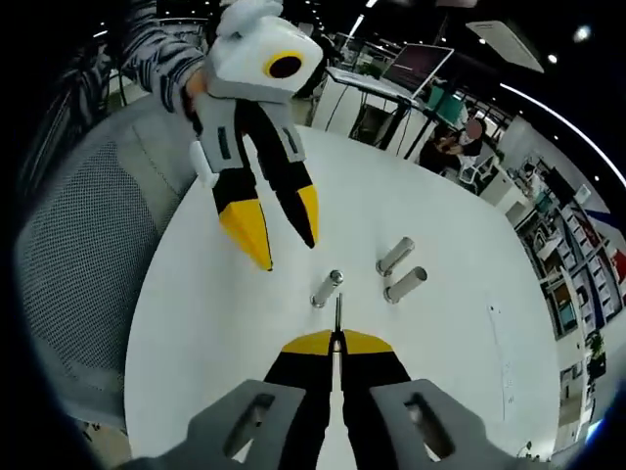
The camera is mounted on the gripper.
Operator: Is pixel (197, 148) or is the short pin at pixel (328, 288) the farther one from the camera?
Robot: the short pin at pixel (328, 288)
